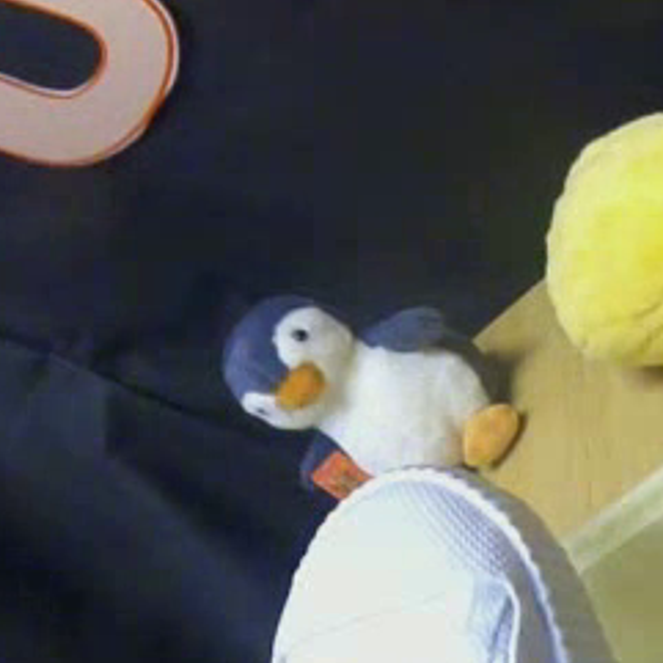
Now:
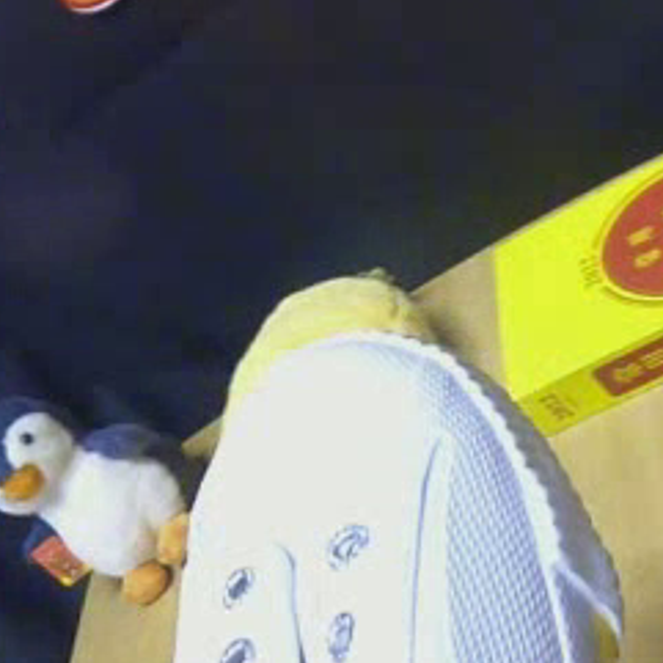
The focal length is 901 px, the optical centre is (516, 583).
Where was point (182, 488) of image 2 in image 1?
[496, 381]
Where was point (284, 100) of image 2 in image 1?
out of view
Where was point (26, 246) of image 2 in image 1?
[262, 152]
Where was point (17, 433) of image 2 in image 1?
[288, 330]
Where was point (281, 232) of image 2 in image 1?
[564, 84]
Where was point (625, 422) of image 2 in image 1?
out of view
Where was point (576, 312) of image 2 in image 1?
out of view
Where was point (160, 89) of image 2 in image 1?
out of view
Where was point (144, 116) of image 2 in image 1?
out of view
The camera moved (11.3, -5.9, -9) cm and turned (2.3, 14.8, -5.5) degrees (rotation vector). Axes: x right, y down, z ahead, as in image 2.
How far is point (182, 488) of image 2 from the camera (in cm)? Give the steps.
Match in image 1: (496, 381)
Lens distortion: too large to triangulate
Depth ≈ 70.1 cm
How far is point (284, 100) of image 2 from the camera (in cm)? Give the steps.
Match in image 1: out of view, so can't triangulate
Depth ≈ 59.7 cm
